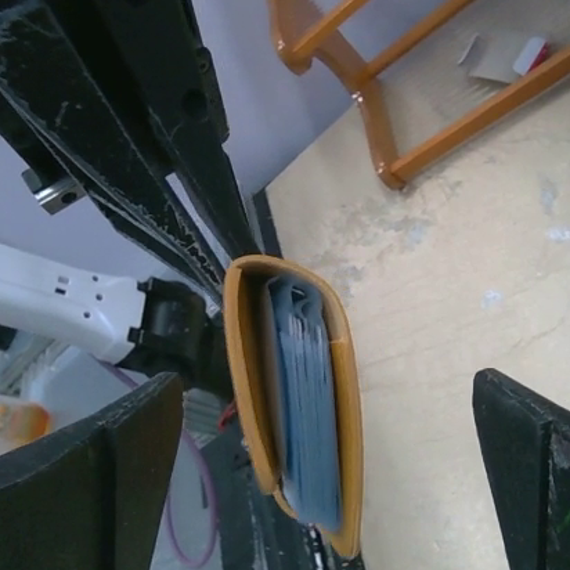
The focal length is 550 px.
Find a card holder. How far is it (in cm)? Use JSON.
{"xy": [316, 486], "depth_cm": 14.3}
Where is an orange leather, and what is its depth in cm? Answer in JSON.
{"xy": [248, 271], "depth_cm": 14.4}
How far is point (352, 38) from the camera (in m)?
0.598
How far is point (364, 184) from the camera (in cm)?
57.8
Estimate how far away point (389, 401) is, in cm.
45.4
